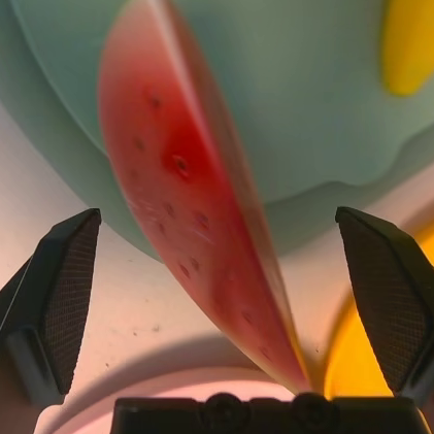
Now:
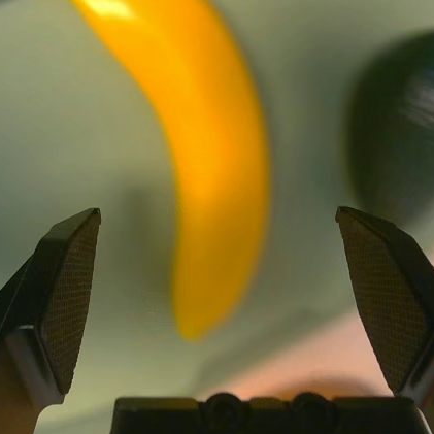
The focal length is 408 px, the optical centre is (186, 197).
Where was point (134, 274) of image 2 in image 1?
[342, 48]
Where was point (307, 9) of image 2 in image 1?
out of view
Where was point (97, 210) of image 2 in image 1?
on the gripper
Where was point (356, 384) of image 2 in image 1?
out of view
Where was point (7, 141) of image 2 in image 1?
out of view
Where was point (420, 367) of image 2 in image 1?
on the gripper
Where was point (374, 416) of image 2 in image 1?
on the gripper
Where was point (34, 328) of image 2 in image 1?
on the gripper
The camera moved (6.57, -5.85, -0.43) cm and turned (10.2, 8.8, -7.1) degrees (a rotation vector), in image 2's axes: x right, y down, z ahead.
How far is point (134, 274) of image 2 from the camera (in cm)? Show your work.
Match in image 1: (342, 48)
Lens distortion: small
Without the rotation = (342, 48) rotated by (-10.2, -8.8, 7.1) degrees = (280, 145)
Shift in x = 280 - 134 = 146 px
Pixels from centre = 280 - 186 = 94 px
Depth = (focal length * move right - pixels from centre * move ahead) / shift = (408 * 6.57 - 94 * (-0.43)) / 146 = (2680.56 - (-40.42)) / 146 = 2720.98 / 146 = 18.6 cm
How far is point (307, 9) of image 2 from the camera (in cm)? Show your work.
Match in image 1: out of view, so can't triangulate
Estimated depth: about 17.7 cm
